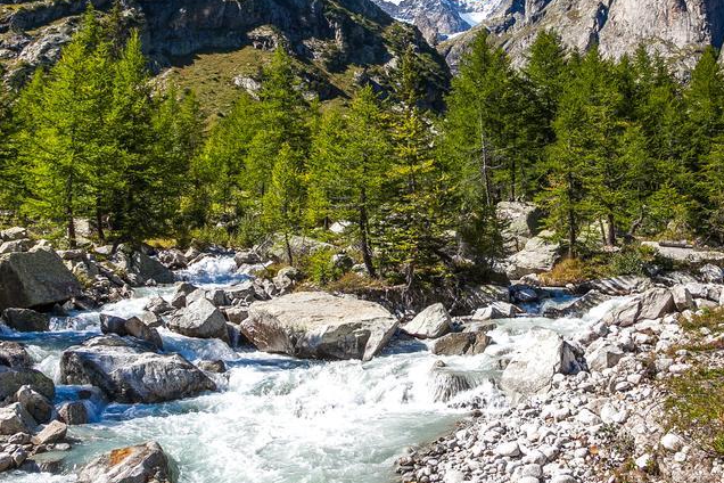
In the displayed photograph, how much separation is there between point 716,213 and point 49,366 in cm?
4301

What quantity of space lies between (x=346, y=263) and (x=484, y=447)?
63.0ft

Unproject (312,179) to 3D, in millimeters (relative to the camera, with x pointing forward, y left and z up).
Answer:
(32185, 2712, 3496)

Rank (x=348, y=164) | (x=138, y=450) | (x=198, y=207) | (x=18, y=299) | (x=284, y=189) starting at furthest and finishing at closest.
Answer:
(x=198, y=207)
(x=284, y=189)
(x=348, y=164)
(x=18, y=299)
(x=138, y=450)

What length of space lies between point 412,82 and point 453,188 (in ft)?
32.3

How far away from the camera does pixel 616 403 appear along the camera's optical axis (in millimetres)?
11939

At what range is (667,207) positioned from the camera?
42.1 m

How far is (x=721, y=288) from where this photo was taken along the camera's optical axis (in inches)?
761

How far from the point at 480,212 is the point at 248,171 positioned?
24.7m

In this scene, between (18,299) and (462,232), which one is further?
(462,232)

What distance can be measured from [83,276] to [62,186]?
8931 millimetres

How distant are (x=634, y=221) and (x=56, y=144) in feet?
123

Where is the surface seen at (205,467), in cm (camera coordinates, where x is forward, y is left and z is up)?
(1341, 343, -493)

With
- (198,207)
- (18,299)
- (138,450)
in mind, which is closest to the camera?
(138,450)

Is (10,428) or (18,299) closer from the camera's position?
(10,428)

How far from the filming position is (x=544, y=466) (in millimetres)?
10937

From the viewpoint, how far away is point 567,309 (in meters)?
27.2

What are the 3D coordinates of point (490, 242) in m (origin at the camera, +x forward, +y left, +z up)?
(29.93, -6.61, 0.03)

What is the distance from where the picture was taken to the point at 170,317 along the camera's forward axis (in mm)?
23765

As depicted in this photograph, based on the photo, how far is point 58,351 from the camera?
19.1 metres

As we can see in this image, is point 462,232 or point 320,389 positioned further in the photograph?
point 462,232

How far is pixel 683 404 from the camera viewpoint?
1038cm

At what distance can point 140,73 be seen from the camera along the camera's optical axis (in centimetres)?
4779
